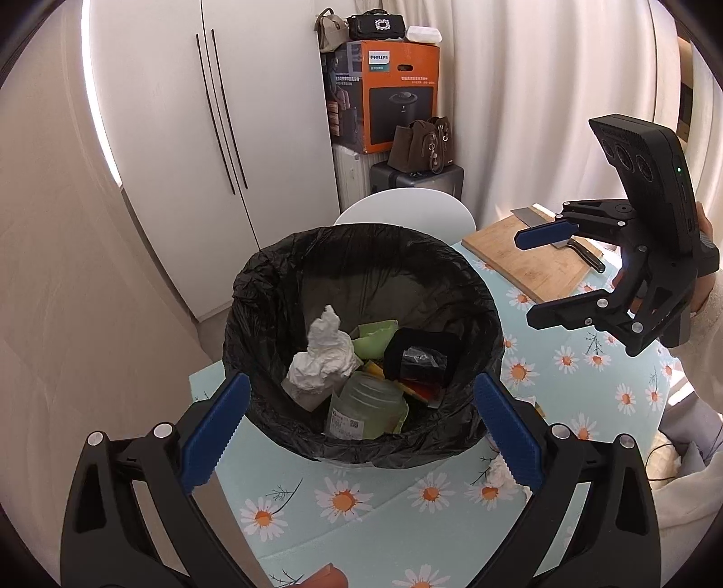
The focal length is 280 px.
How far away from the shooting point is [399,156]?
3.493 ft

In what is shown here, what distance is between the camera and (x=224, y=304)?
146.3cm

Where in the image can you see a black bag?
[470, 290]

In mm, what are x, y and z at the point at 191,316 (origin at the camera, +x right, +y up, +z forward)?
(-963, -126, 1370)

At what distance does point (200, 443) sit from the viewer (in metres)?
0.065

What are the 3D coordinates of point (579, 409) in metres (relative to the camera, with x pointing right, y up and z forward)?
(0.332, -0.176, 0.299)

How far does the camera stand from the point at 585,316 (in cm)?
11.9

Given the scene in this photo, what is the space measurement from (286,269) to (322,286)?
2.88 inches

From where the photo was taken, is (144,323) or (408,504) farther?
(144,323)

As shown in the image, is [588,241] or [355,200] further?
[355,200]

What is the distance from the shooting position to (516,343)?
1.303 feet

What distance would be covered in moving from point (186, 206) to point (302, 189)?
0.588 metres

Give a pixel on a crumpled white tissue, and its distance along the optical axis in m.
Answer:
(323, 358), 0.280 m

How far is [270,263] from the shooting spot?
0.274 m

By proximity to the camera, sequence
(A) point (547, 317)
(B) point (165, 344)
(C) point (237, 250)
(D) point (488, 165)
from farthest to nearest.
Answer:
(C) point (237, 250) > (D) point (488, 165) > (B) point (165, 344) > (A) point (547, 317)

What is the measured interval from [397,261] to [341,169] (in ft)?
3.869

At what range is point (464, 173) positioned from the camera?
1.194 m

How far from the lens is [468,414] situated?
16.6cm

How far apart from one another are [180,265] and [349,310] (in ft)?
3.911

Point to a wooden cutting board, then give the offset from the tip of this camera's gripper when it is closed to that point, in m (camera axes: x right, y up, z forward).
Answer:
(529,263), offset (0.350, 0.100, 0.370)
